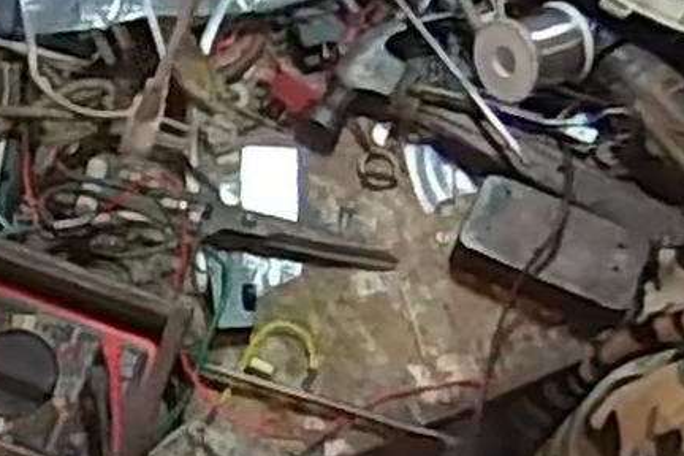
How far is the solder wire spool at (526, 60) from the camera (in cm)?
72.8
